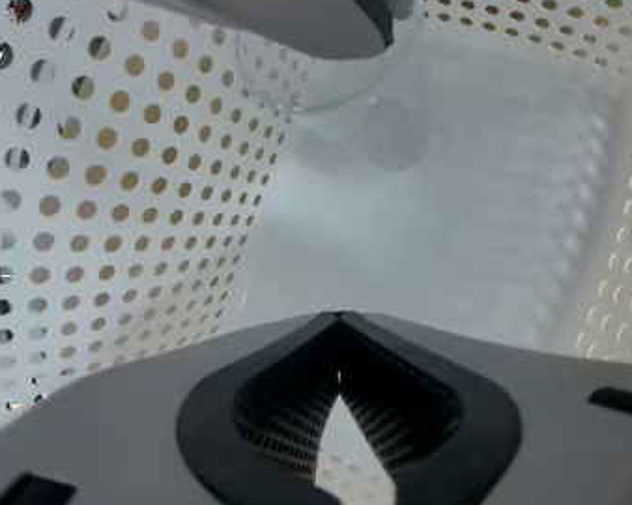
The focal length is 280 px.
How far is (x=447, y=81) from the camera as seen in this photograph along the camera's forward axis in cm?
15.8

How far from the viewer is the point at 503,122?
0.150 m

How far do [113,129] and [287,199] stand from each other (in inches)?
5.25

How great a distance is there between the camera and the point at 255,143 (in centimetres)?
17.7

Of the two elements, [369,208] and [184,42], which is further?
[369,208]

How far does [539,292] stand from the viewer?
158 millimetres

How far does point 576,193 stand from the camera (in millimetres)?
139

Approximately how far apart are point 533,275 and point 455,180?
0.270 ft

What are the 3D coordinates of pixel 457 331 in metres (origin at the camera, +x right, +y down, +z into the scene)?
(0.093, 0.057, 0.181)

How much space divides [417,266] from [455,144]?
0.283ft

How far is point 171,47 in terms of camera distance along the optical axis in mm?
97

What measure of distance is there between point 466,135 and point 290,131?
130 millimetres

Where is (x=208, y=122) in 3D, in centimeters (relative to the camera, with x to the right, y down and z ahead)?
(-6.0, -6.8, 13.8)

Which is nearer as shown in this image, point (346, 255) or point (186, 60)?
point (186, 60)

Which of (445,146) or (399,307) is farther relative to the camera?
(399,307)

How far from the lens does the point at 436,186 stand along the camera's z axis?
174mm

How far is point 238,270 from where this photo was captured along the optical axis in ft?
0.743

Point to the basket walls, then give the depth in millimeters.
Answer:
(75, 191), 98 millimeters
